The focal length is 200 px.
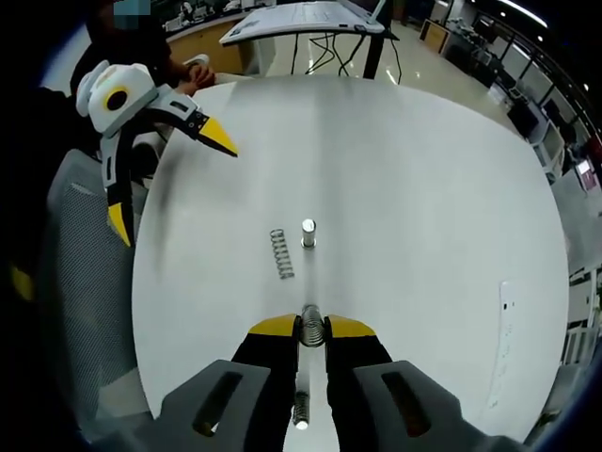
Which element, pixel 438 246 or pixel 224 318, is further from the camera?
pixel 438 246

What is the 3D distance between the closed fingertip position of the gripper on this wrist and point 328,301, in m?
0.080

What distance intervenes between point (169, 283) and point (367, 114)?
39.8cm

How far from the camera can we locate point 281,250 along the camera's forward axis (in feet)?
0.718

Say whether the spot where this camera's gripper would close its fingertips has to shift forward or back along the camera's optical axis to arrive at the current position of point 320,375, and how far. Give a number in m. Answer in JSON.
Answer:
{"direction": "forward", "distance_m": 0.050}

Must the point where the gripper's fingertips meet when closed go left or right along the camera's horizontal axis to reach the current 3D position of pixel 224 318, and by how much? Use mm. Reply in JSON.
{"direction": "left", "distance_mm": 98}

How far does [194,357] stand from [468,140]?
0.609 metres

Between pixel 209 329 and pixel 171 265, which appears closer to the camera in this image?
pixel 209 329

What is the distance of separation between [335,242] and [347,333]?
0.142 m

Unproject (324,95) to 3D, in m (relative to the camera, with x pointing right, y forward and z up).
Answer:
(0.030, 0.308, 0.249)

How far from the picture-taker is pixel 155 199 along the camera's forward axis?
240 millimetres

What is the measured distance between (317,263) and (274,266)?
0.047 metres

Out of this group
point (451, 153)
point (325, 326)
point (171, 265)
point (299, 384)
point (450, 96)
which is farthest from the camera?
point (450, 96)

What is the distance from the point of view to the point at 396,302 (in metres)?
0.201

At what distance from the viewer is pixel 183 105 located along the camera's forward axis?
148 mm

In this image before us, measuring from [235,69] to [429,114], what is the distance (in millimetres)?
1980

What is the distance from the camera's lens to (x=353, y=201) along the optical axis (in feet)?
0.783

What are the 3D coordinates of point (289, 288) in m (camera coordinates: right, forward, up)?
(-0.021, 0.206, -0.062)

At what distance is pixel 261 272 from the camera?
0.692 ft

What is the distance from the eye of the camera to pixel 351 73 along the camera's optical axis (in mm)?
1466

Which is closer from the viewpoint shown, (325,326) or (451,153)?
(325,326)

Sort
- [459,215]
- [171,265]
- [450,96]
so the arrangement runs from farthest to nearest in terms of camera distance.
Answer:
[450,96] → [459,215] → [171,265]

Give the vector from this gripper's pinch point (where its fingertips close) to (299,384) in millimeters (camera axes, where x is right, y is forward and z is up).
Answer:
(-14, 46, -108)

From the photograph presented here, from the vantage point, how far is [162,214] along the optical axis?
23.2 centimetres

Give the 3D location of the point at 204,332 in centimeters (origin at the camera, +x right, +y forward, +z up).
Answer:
(-12.1, 18.7, -11.9)

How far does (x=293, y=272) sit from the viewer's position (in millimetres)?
211

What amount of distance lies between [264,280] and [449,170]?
32.6 centimetres
